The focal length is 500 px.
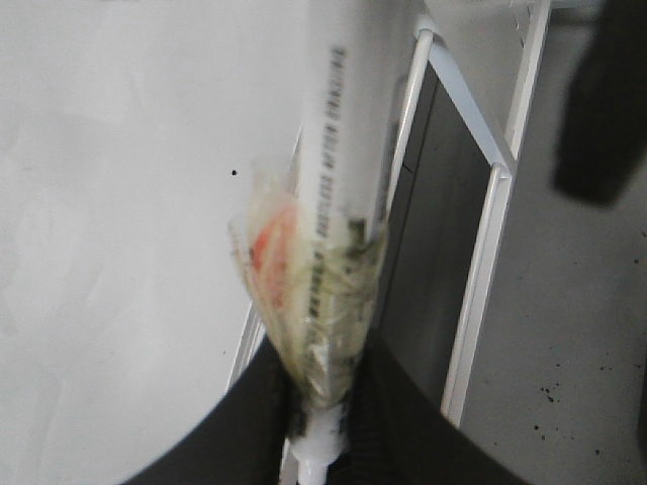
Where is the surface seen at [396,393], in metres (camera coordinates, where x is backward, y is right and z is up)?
(-0.085, 0.012, -0.029)

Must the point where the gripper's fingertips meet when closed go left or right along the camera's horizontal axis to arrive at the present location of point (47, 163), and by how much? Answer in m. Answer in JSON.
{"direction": "left", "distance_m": 0.110}

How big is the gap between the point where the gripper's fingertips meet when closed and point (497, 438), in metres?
0.914

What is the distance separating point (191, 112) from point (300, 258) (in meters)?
0.148

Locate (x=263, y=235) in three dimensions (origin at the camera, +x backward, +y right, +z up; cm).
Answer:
(-10.1, -1.2, -0.3)

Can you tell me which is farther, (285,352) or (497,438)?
(497,438)

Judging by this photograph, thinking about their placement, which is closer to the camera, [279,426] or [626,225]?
[279,426]

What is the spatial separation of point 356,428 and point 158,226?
0.469ft

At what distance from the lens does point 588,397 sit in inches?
33.41

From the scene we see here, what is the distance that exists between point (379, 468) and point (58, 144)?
18.8cm

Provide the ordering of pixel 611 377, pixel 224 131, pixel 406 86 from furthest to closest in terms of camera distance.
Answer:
1. pixel 611 377
2. pixel 406 86
3. pixel 224 131

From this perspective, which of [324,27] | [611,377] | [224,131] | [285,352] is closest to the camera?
[324,27]

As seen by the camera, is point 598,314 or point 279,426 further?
point 598,314

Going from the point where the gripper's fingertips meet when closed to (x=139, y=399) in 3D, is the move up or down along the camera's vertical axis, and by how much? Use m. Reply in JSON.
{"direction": "down", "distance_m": 0.040}

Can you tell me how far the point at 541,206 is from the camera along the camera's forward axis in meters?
0.935

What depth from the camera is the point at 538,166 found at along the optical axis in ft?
3.114

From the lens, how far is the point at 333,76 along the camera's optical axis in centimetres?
7.3

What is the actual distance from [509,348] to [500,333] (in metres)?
0.028

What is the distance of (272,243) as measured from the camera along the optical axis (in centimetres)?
9.8

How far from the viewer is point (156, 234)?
20.9 centimetres

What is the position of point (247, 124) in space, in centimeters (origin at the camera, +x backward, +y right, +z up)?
(-21.9, -3.4, 4.3)

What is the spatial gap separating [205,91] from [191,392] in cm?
13.2

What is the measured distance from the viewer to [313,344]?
98 millimetres

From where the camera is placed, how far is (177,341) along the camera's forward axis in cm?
21.2

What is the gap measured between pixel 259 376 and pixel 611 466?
94.7cm

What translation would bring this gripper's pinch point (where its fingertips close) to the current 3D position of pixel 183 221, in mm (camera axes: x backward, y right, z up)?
(-95, -59, 33)

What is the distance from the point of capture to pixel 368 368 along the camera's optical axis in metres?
0.093
